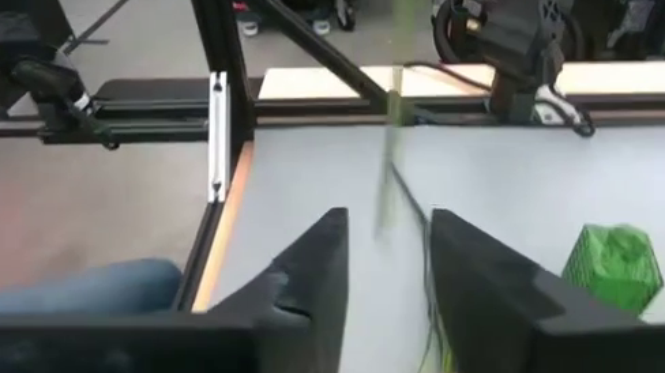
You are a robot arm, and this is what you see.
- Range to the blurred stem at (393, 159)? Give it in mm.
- 536 mm
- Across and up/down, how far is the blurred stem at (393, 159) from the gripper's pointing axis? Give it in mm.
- right by 39 mm, down by 146 mm
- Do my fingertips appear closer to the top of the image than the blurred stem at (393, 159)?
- no
